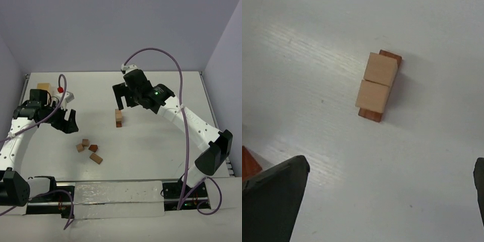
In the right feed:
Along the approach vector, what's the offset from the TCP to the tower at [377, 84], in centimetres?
In the gripper's forward direction, the gap from the tips to the tower at [377, 84] measures 16 centimetres.
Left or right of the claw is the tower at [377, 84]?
The tower at [377, 84] is positioned to the gripper's left.
